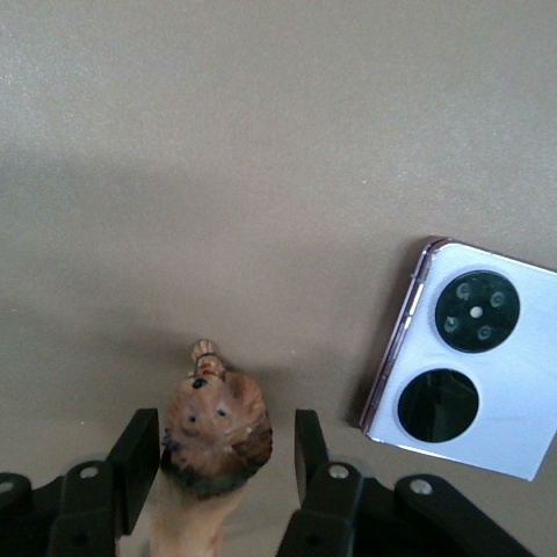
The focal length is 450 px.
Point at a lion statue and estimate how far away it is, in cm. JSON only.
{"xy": [215, 424], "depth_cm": 11.4}
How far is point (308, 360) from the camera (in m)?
0.18
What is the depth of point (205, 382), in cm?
11.9
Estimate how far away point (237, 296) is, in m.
0.18
